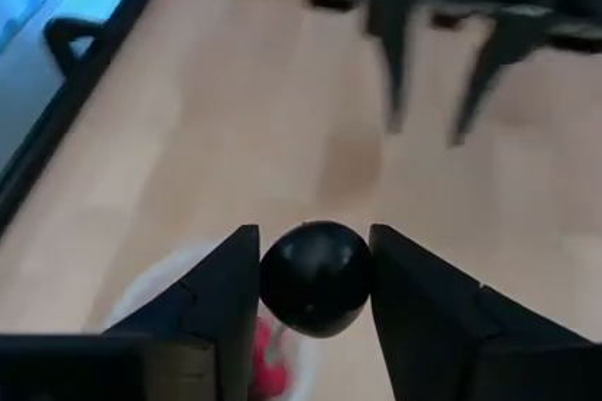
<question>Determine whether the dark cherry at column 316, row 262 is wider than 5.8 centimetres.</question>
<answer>No</answer>
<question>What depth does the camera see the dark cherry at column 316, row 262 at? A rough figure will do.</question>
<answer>10 centimetres</answer>
